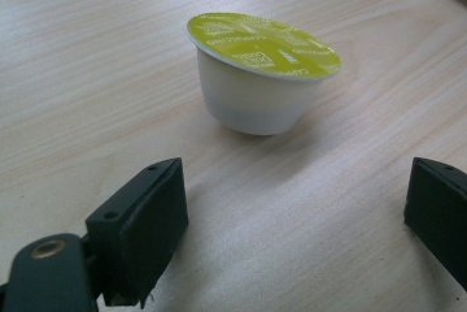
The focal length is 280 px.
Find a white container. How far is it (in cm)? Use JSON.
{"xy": [260, 86], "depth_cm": 8.5}
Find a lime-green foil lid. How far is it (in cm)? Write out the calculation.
Position in the image: (251, 42)
Opposite edges: (188, 27), (341, 65)
Span in pixels = √((341 − 188)² + (65 − 27)²) = 158 px
Physical span ≈ 5.2 cm
Depth = focal length × physical span ÷ span in pixels = 280 × 5.2 ÷ 158 = 9.2 cm
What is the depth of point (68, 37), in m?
0.149
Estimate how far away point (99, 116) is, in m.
0.124
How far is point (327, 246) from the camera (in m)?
0.098
